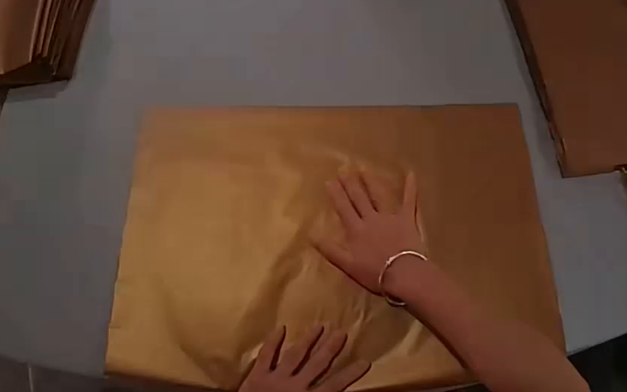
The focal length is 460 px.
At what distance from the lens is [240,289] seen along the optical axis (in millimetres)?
507

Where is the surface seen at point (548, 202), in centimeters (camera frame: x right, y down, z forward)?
(28.5, 1.8, 51.4)

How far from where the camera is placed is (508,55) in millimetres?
590

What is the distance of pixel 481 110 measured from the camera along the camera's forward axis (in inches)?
22.57

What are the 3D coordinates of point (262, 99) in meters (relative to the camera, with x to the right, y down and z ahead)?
(-0.068, -0.125, 0.593)

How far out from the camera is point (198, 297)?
501 mm

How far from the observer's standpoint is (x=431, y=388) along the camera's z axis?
46.4 centimetres

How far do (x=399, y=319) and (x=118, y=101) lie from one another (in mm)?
458

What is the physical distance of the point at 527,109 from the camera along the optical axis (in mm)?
567

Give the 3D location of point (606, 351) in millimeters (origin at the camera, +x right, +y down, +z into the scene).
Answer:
(661, 398, 872)

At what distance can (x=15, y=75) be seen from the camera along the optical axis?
56.2 cm

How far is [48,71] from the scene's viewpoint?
0.560 m

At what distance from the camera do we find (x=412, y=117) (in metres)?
0.575
